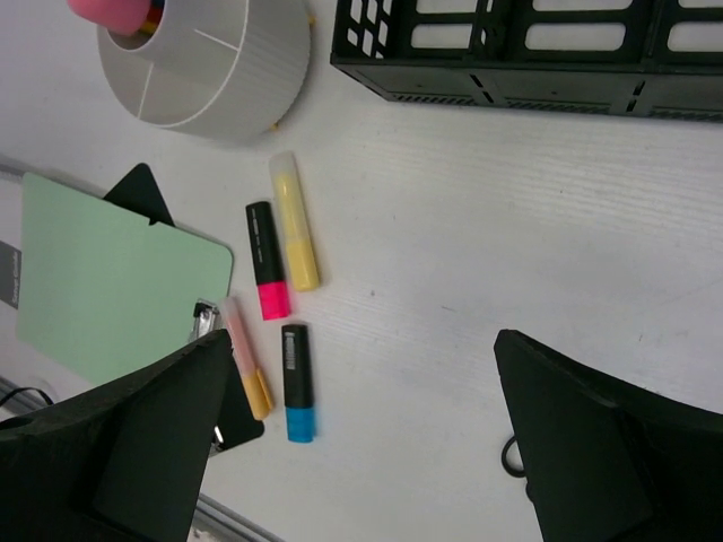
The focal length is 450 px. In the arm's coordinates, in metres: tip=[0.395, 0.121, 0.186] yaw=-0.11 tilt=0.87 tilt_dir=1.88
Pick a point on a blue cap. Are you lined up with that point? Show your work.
Blue cap: at (299, 418)
Spot straight below the gripper: (480, 288)
Offset right in the image: about -0.154 m
Offset up in the image: about -0.120 m
Image right, in the arm's axes = (cos(yaw), sin(yaw)) = (cos(-0.11), sin(-0.11)) = (0.994, -0.110)
Image up, in the arm's axes = (-sin(yaw), cos(yaw)) = (0.110, 0.994)
Move = offset right * image right + offset up * image up = -0.154 * (0.994, -0.110) + (-0.120) * (0.110, 0.994) = (-0.166, -0.102) m
Target = tip + move = (0.395, 0.121) + (-0.166, -0.102) = (0.229, 0.019) m
Distance to move = sqrt((-0.166)^2 + (-0.102)^2) = 0.195 m
Lined up (within 0.02 m)? 0.195 >= 0.02, so no
